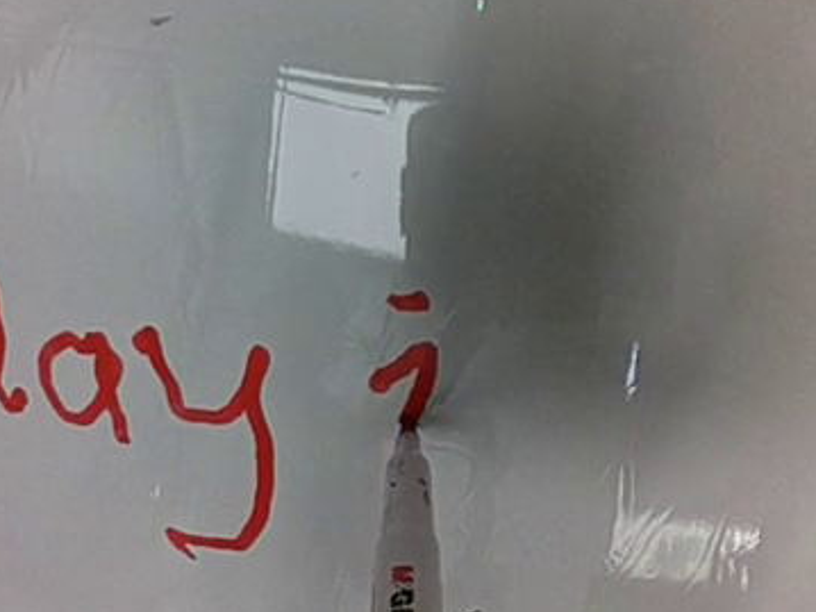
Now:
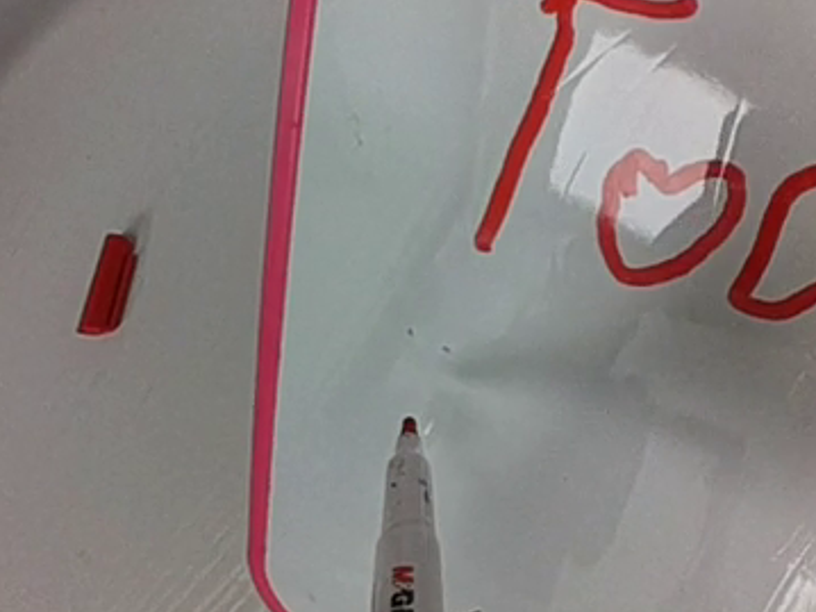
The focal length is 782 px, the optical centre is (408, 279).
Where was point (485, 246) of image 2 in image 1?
out of view
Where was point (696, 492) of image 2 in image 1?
[1, 526]
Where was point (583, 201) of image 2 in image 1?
out of view
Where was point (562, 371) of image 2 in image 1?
out of view
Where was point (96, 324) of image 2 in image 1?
out of view
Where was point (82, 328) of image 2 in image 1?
out of view
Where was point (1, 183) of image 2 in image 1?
out of view
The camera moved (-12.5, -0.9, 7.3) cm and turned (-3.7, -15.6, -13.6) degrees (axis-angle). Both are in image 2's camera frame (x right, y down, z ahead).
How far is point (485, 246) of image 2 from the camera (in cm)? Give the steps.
In image 1: out of view, so can't triangulate
Depth: about 14.7 cm
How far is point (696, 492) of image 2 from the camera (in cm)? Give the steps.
In image 1: (1, 526)
Lens distortion: too large to triangulate
Depth: about 14.3 cm
